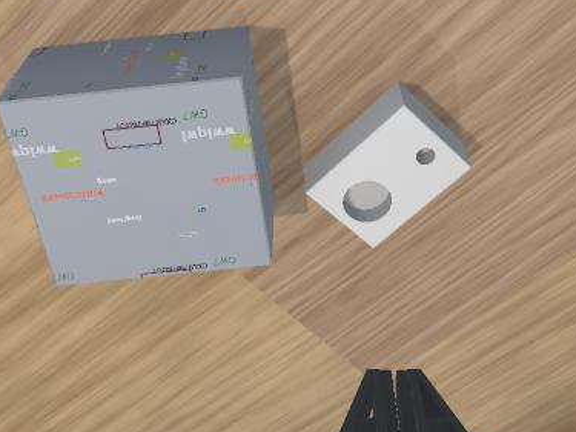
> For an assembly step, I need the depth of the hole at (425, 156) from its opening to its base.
1cm
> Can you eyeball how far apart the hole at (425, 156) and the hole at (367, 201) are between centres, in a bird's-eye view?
3cm
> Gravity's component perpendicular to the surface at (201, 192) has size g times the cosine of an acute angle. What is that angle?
0 degrees
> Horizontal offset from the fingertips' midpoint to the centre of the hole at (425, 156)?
8cm
